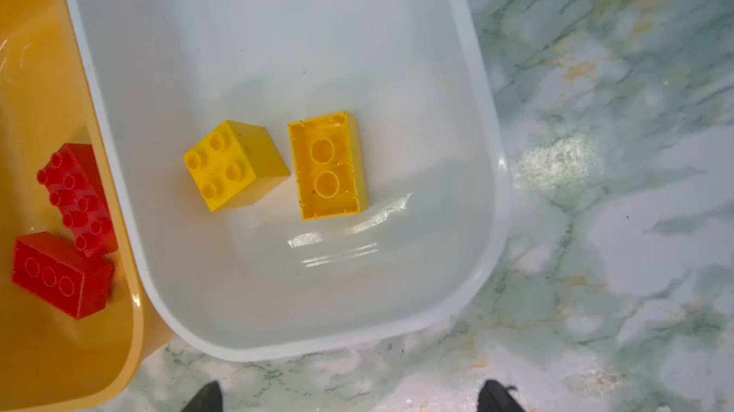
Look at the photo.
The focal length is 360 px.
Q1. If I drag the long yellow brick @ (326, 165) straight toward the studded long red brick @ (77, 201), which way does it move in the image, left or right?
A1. left

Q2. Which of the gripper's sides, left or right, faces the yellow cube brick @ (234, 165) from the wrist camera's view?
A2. left

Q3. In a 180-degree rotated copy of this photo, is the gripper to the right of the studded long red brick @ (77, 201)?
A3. no

